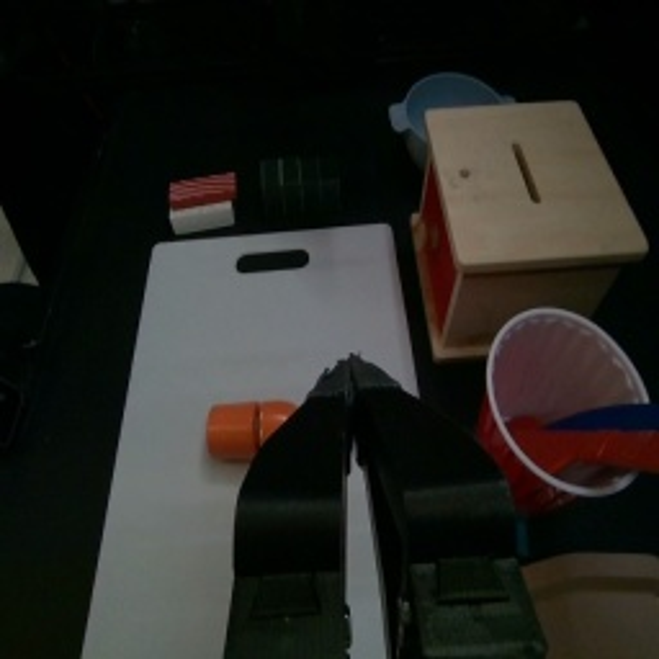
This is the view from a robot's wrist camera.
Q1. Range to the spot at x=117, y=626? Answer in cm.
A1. About 29.4 cm from the camera.

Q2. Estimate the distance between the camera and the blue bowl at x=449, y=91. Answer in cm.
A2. It's about 52.1 cm away.

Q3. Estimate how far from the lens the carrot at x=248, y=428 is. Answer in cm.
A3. It's about 32.3 cm away.

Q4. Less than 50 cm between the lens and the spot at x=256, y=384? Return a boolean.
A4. True

